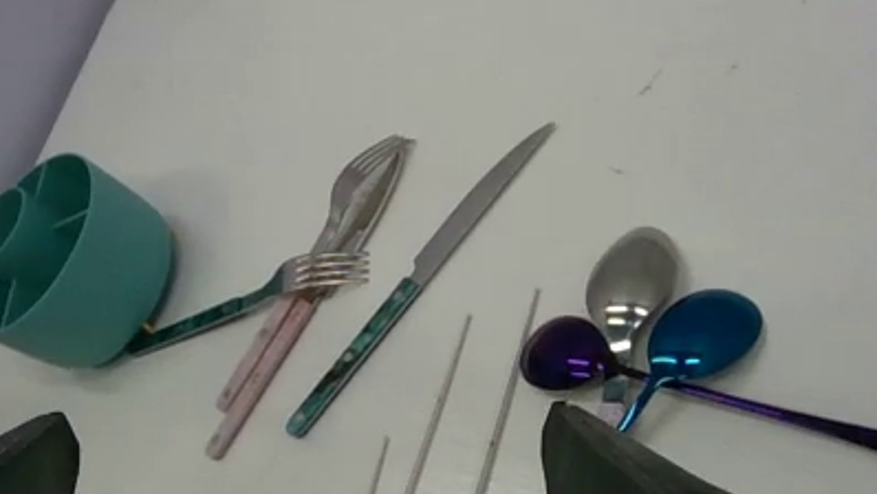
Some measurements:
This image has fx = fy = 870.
### How far apart sideways are the gripper tips and the purple spoon at x=666, y=384, and in what direction?
A. right 15 cm
B. left 15 cm
A

### What advance is still needed to bring the fingertips level with the teal-handled knife at x=413, y=285?
A. 53 cm
B. 25 cm
C. 12 cm
D. 113 cm
B

### For alignment with the teal-handled knife at x=413, y=285, is a left correction of the hand required?
A. No
B. Yes
A

### fingertips to the silver spoon at x=633, y=276 under 12 cm?
A. Yes
B. No
B

